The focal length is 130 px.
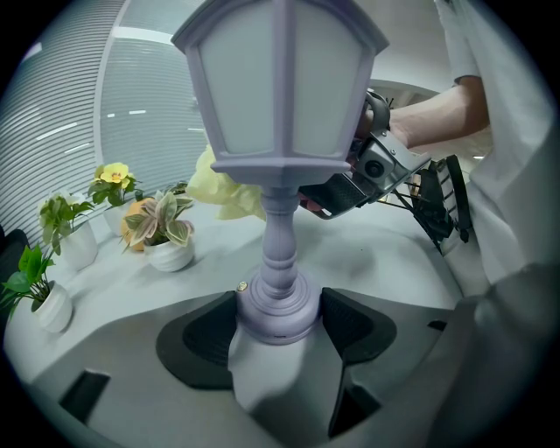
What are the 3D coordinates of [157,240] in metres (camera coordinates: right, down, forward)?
(-0.132, 0.017, 0.112)

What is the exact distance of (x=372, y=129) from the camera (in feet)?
0.299

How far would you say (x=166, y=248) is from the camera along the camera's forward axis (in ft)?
0.356

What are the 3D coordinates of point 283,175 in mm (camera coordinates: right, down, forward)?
(1, -16, 41)

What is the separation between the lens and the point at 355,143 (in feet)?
0.377

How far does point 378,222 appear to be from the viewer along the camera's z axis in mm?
255

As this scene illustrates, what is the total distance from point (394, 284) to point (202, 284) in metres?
0.215

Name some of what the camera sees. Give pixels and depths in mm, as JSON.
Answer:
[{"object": "pale lilac lantern-style lamp", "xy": [277, 131], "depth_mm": 33}, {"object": "yellow cloth", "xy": [229, 189], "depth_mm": 83}]

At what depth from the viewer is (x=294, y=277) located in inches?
2.82

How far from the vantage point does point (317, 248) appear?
180 millimetres

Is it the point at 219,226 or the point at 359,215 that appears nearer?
the point at 219,226

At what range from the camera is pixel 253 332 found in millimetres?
74

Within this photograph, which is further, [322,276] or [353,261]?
[353,261]

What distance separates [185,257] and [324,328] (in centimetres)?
15.3

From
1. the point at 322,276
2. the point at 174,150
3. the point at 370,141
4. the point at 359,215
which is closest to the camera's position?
the point at 370,141

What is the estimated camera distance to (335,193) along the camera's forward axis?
0.416 ft

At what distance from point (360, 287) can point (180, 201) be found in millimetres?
226

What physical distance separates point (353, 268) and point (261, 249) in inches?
4.80
